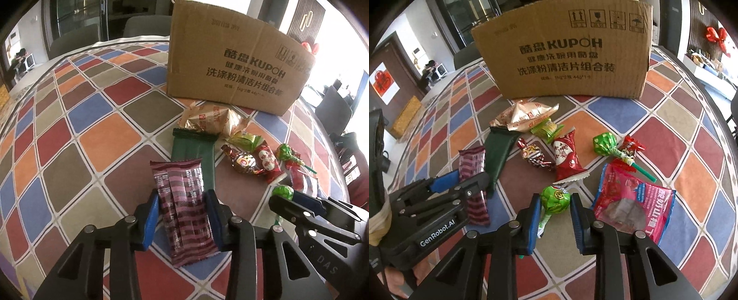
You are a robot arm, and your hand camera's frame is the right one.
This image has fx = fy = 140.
[request] Give the depth of pixel <640, 53> relative to the camera. In centimeters, please. Format: JSON
[reply] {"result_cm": 10.9}
[request] From this vantage point, how far off is the green lollipop at <556, 199>? In centimeters, please. Format: JSON
[reply] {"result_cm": 10.8}
[request] I want to know how far pixel <493, 226> is from the camera. In centimeters, please. Format: JSON
[reply] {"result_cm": 13.5}
[request] How distant is pixel <597, 248> from the green lollipop at <556, 199>? In centimeters, please. Format: JSON
[reply] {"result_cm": 5.2}
[request] Can you tell how far the brown cardboard box at <565, 53> is from the camera? In centimeters, please. Format: JSON
[reply] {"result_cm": 13.8}
[request] Which lies at the greater depth: pixel <597, 248> or pixel <661, 201>? Format: JSON
[reply] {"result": "pixel <661, 201>"}
[request] Does pixel <532, 210> appear deeper in the image than pixel <584, 162>? Format: JSON
[reply] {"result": false}
[request] How far is pixel <626, 177> from where the picture was taken? In centimeters, please. Format: JSON
[reply] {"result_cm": 11.6}
